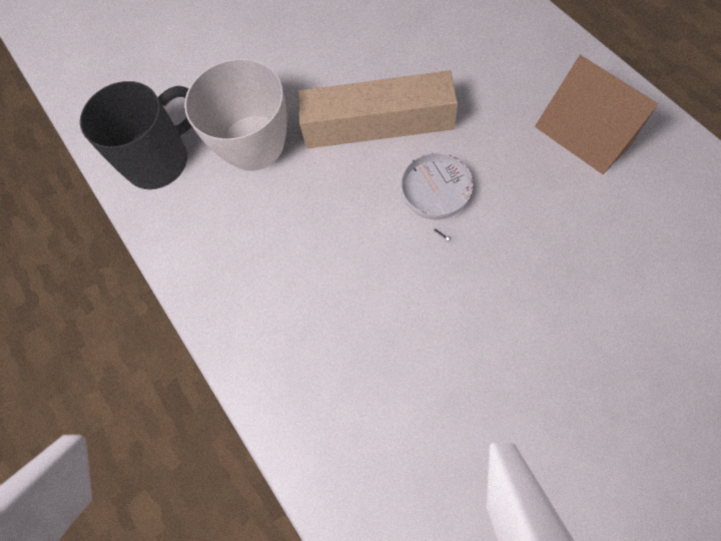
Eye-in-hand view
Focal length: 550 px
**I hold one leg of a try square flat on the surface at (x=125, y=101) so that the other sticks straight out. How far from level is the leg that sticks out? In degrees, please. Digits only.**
1

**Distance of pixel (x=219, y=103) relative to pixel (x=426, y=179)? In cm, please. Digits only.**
21

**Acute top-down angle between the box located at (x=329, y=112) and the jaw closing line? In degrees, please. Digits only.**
7

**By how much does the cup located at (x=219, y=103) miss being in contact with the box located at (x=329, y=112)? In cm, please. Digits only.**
1

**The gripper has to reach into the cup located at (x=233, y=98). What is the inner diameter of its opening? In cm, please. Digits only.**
9

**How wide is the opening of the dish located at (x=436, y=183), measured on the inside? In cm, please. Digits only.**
6

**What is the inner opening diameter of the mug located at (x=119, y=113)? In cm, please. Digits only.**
7

